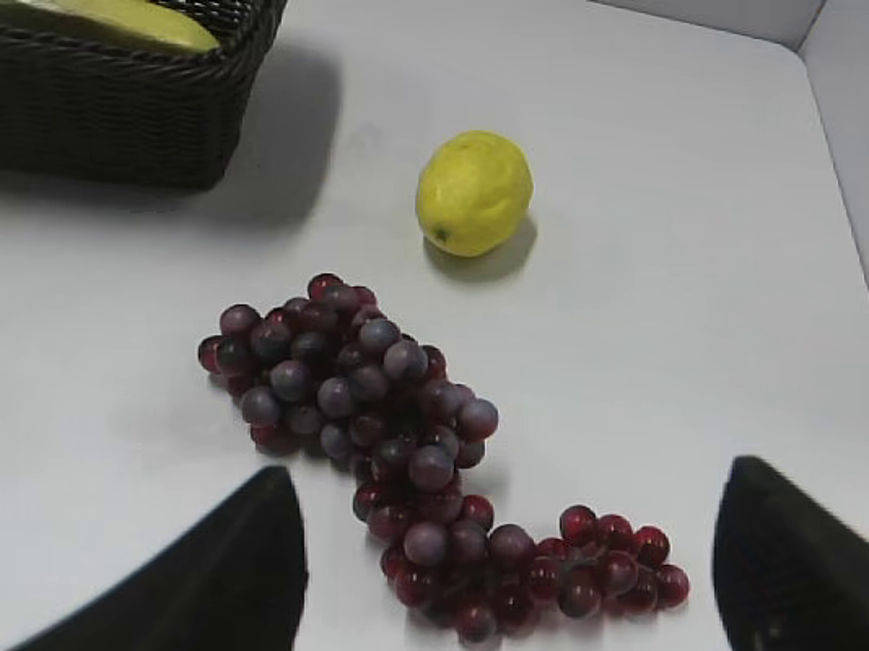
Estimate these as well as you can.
Input: Tell me how far it is between the grapes @ (409, 441) and the lemon @ (474, 194).
Output: Estimated: 14.4 cm.
Input: In the real world, how wide is the lemon @ (474, 194)?
Output: Roughly 5.8 cm.
Input: How far does the basket @ (132, 114) lie from the point of view of this shot?
Output: Close to 38.0 cm.
Input: The grapes @ (409, 441) or the lemon @ (474, 194): which one is farther away from the camera?
Output: It's the lemon.
